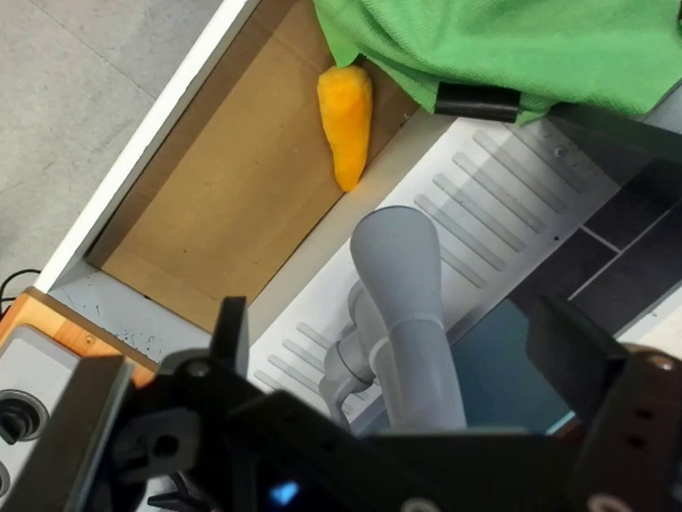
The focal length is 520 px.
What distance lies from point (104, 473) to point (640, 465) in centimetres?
8.4

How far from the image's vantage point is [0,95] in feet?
2.813

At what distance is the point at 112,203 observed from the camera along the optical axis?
0.382 meters

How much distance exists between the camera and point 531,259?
0.383 m

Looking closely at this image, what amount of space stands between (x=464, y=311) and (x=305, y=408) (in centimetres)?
31.9

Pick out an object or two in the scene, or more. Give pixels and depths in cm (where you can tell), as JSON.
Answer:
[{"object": "sink", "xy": [536, 355], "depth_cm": 16.2}, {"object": "nozzle", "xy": [415, 313]}, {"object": "ledge", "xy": [488, 206], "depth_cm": 36.7}]

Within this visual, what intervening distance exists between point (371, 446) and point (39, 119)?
3.245ft

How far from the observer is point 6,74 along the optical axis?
84.6 cm

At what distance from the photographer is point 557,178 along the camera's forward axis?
1.186 ft

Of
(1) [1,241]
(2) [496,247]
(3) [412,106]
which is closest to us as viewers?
(2) [496,247]

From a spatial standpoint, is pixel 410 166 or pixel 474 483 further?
pixel 410 166

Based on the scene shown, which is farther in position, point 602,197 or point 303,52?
point 303,52

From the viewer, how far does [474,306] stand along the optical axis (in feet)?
1.296

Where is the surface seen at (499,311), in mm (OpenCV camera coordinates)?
(98, 34, 332)

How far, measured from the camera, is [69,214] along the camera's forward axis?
37.12 inches

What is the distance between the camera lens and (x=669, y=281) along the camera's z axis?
0.287 meters

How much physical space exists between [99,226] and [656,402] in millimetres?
397

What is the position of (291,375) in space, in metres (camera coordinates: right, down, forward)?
(-0.039, 0.094, 0.407)
